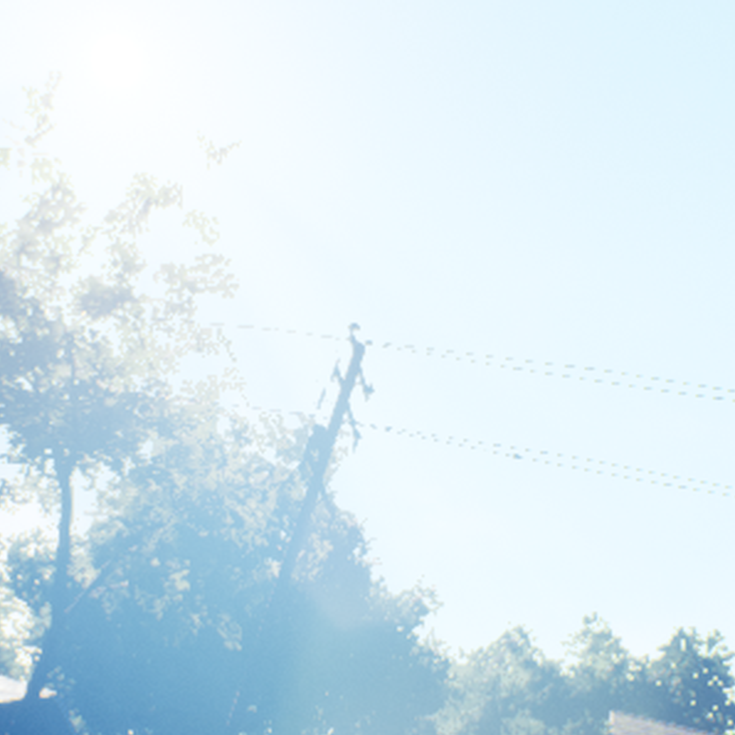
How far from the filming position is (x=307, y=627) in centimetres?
5153

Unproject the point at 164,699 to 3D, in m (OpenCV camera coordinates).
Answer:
(-11.95, 19.70, 43.03)

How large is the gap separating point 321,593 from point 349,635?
3.37 meters

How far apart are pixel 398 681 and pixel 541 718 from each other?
36.5 ft

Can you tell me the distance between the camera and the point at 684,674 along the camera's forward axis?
59711 mm

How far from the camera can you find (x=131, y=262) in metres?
19.1

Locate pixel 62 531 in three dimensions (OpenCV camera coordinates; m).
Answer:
(-9.00, 5.04, 22.03)

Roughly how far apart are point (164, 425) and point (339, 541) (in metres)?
28.2

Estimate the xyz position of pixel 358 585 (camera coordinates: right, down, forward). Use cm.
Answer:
(-81, 1517, 5131)

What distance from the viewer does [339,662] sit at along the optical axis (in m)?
53.0

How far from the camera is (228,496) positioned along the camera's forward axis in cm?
2552

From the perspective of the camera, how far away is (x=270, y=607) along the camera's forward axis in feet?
39.5

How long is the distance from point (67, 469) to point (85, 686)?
89.3 feet

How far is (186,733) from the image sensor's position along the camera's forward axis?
44.9 m

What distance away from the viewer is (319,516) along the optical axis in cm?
4823

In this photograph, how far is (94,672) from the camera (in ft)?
146
